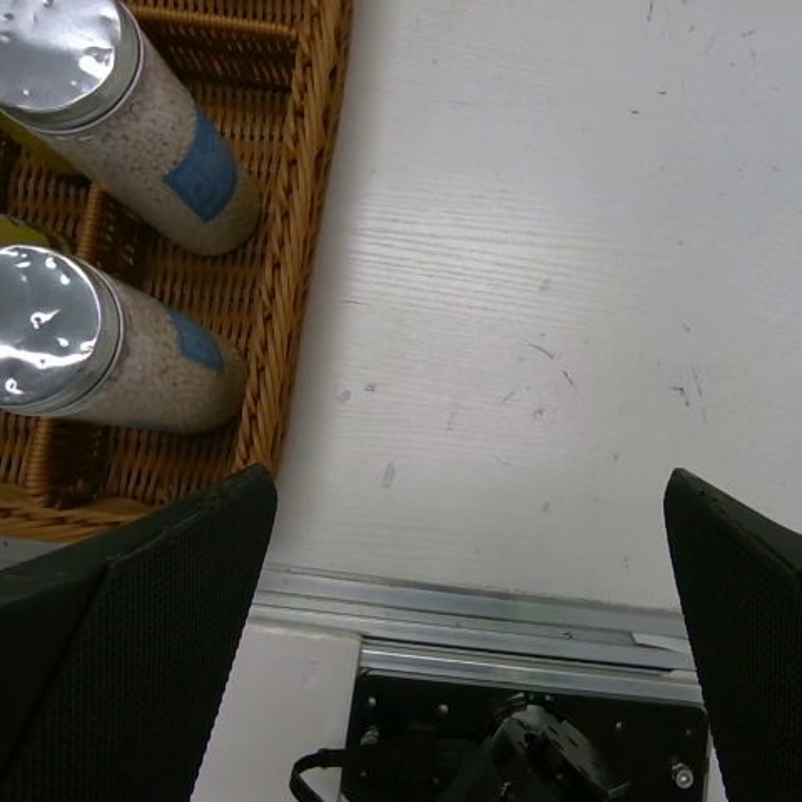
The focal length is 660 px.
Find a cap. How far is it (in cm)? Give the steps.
Pixel: (39, 313)
Endpoints: (40, 248), (40, 413)
Apparent size = 413 - 248 = 165 px
Actual size ≈ 5.6 cm
Depth = focal length · actual size / apparent size = 660 · 5.6 / 165 = 22.4 cm
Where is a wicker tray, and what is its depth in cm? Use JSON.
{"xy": [263, 62], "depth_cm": 36.0}
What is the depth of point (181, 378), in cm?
28.2
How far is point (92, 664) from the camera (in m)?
0.083
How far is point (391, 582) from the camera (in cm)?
37.0
